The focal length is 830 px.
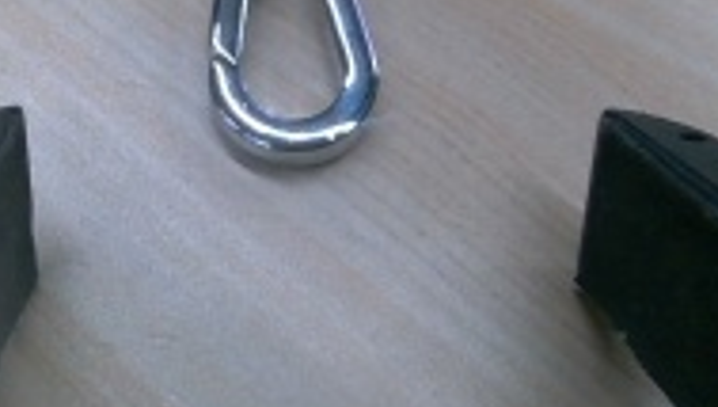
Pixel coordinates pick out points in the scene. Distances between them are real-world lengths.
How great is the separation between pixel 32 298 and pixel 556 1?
88 mm

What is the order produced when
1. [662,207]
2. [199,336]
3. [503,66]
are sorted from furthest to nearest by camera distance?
[503,66]
[199,336]
[662,207]

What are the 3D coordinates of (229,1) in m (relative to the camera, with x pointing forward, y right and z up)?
(0.119, -0.019, 0.030)

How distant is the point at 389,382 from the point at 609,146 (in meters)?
0.038

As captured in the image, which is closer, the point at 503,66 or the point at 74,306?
the point at 74,306

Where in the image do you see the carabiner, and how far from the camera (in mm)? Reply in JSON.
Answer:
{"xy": [286, 39], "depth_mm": 121}

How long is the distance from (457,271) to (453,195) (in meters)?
0.011

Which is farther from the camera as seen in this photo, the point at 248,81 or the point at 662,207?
the point at 248,81

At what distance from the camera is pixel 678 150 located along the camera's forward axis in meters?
0.084

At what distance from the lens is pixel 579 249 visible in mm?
112

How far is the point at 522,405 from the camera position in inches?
4.11

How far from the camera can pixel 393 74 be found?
0.397 feet

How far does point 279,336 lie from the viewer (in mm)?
104

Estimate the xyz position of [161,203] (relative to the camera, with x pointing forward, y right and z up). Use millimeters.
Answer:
(108, -26, 0)

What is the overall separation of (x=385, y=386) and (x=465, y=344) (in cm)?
1.1

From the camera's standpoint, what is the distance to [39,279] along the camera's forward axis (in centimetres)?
10.2

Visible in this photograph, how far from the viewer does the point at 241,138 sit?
0.369 ft

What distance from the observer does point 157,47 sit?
11.8 cm
